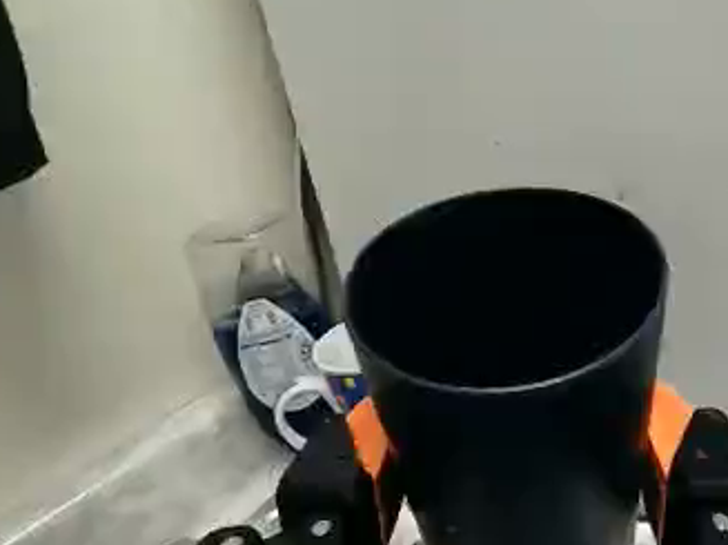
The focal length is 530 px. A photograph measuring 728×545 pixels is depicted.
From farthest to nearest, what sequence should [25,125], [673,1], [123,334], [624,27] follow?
[123,334] → [25,125] → [624,27] → [673,1]

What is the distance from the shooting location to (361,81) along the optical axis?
39.6cm

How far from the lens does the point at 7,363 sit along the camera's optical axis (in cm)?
43.3

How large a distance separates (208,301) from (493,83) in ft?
0.95

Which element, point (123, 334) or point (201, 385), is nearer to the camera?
point (123, 334)

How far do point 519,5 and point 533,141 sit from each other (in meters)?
0.07

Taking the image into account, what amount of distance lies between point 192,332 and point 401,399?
0.43 metres

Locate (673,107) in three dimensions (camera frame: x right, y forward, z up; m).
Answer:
(0.151, 0.238, 0.084)

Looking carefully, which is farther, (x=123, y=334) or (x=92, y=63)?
(x=123, y=334)

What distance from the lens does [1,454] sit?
437 millimetres

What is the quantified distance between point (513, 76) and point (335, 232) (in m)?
0.24

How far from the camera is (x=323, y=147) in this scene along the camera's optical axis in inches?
18.10

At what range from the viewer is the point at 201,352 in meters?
0.52

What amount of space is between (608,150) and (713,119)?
0.06 m

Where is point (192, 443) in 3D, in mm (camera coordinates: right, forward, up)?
(-137, 496, -144)

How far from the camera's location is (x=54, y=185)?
0.43 m

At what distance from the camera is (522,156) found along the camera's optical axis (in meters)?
0.32

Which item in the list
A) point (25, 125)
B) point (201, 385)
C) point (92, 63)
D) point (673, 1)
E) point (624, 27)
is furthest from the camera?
point (201, 385)

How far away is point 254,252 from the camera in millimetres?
464

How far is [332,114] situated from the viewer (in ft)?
1.42

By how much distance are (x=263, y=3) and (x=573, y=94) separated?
0.27m

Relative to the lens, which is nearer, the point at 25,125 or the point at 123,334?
the point at 25,125

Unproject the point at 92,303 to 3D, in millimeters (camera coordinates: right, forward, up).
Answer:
(-191, 459, -24)
